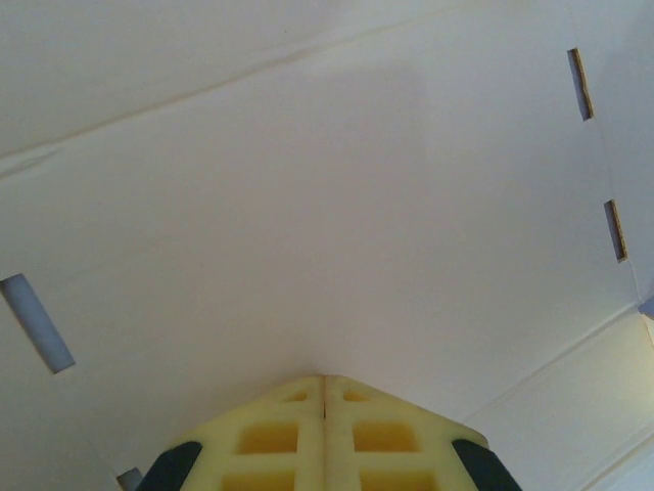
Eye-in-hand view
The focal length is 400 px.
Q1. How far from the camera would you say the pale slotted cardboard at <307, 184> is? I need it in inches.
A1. 3.6

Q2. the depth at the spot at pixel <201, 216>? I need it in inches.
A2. 3.3

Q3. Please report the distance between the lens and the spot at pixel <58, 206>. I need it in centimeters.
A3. 7.5

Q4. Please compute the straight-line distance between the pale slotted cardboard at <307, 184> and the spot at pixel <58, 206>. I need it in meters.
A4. 0.049

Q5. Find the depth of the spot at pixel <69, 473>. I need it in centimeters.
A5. 8.0

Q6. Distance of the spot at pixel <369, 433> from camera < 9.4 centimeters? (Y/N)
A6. Y

